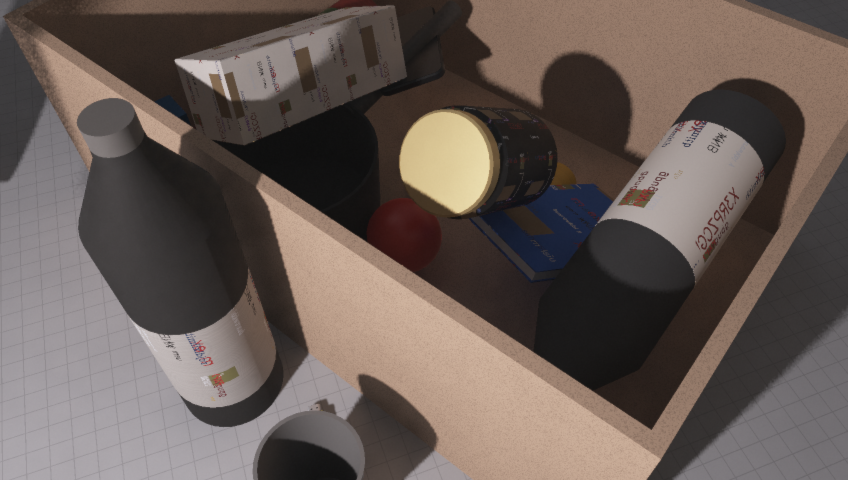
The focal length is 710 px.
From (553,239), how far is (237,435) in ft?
1.029

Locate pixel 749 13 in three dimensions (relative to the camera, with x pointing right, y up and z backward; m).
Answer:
(0.270, 0.188, -0.586)

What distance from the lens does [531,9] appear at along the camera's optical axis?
730 millimetres

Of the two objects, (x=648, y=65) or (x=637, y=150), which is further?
(x=637, y=150)

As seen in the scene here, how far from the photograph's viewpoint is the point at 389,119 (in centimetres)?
82.2

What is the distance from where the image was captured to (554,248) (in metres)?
0.589

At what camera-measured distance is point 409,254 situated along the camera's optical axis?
642 millimetres

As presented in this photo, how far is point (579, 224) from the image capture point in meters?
0.640

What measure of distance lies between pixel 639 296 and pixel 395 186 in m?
0.334

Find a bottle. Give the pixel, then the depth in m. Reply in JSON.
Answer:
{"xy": [176, 267], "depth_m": 0.422}

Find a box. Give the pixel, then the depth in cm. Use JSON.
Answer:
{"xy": [291, 72], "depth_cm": 60.1}

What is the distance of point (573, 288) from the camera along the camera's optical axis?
50.4 cm

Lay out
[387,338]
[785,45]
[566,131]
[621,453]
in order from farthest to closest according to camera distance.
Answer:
[566,131]
[785,45]
[387,338]
[621,453]

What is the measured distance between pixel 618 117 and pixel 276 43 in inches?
14.48

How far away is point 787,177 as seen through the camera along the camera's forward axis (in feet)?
2.174

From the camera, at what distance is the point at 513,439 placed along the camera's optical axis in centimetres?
46.2

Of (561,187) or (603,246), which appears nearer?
(603,246)

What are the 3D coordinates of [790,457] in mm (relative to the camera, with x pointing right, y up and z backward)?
(300, -178, -579)

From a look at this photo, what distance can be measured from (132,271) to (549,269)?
0.305 meters
